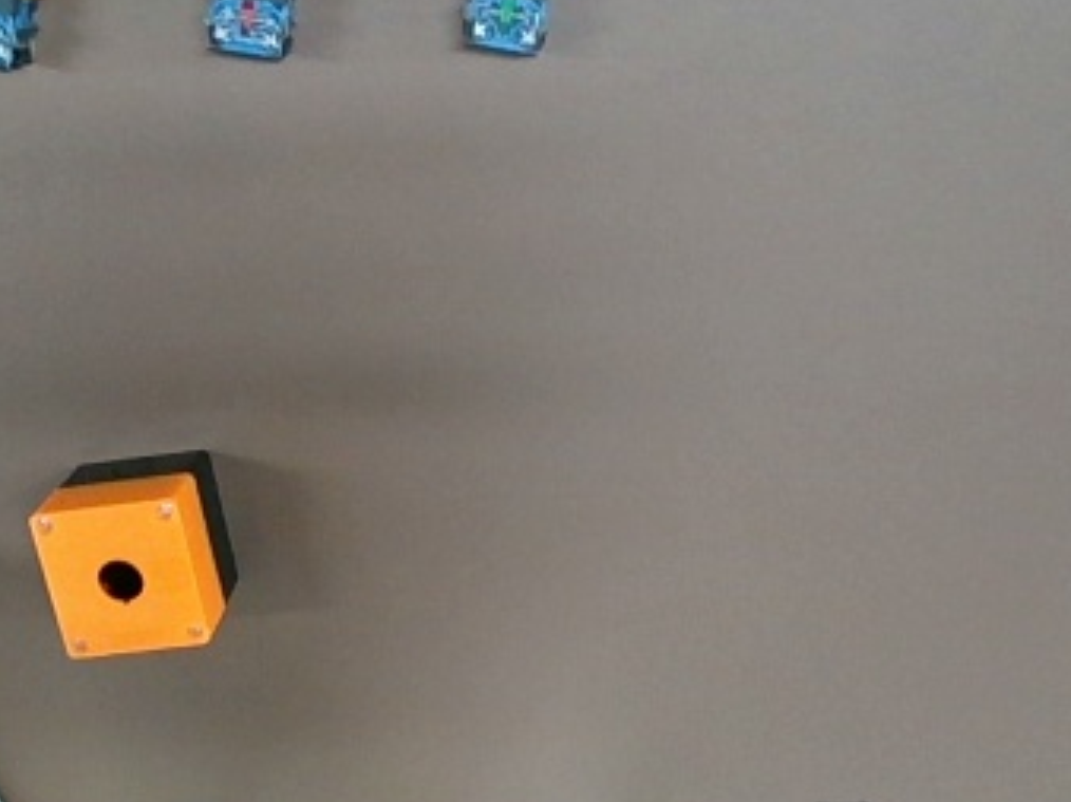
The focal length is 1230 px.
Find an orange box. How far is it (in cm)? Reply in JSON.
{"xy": [128, 537], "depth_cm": 57.2}
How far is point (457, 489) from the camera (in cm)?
63.1
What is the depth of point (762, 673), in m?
0.664
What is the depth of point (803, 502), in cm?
63.2
